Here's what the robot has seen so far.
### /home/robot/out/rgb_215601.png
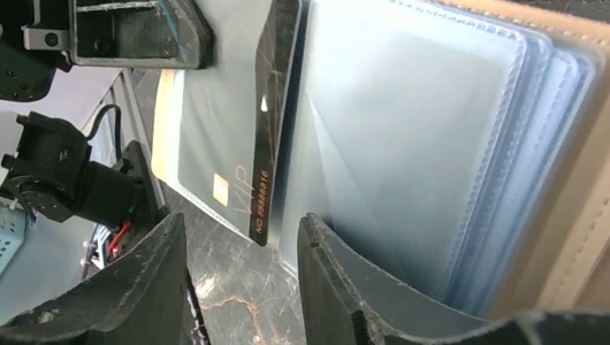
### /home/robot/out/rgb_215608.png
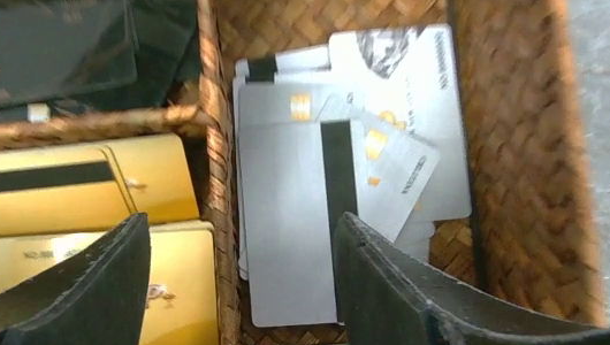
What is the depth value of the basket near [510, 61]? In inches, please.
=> Approx. 7.6 inches
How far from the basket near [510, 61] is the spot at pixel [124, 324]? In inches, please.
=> Approx. 6.4 inches
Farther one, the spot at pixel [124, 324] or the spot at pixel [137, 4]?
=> The spot at pixel [137, 4]
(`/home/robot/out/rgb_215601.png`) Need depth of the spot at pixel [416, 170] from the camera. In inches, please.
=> Approx. 4.7 inches
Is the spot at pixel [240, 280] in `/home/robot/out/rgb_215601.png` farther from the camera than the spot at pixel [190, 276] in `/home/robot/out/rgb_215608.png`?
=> Yes
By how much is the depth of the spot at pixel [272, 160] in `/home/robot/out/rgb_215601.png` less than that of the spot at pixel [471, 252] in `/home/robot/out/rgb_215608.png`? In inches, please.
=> 3.0 inches
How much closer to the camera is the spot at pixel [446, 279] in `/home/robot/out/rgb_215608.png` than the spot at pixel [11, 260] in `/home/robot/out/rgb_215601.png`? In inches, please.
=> 26.9 inches
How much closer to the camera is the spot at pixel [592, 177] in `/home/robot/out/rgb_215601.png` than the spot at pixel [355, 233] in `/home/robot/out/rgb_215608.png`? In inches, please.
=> 0.8 inches
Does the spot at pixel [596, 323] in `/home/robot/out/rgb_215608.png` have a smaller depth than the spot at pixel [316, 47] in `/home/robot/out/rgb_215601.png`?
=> No
